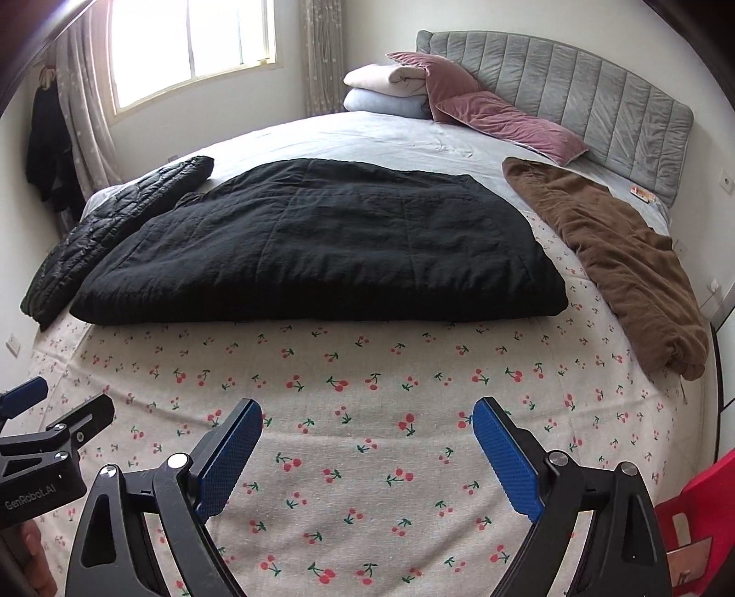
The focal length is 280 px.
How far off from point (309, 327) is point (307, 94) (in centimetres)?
253.0

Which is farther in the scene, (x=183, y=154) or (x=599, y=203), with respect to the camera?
(x=183, y=154)

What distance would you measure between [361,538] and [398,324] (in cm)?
18.4

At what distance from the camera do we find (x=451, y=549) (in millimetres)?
137

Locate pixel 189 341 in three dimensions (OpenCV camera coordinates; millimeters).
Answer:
(-180, 20, 245)

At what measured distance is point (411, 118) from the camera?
1173mm

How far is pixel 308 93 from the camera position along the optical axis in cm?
179.1

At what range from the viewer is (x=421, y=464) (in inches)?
7.09

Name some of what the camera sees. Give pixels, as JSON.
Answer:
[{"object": "grey headboard", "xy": [574, 92]}]

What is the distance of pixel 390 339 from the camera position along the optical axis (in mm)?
253

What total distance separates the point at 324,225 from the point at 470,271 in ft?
0.518

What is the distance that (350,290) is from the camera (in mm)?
243

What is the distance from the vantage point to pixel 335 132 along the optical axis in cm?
89.8

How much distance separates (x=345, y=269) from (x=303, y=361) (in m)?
0.087

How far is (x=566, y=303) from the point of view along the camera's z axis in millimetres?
258

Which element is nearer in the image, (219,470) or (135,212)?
(219,470)

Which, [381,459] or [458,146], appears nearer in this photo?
[381,459]

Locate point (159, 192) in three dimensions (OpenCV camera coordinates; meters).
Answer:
(-0.486, -0.301, 0.476)
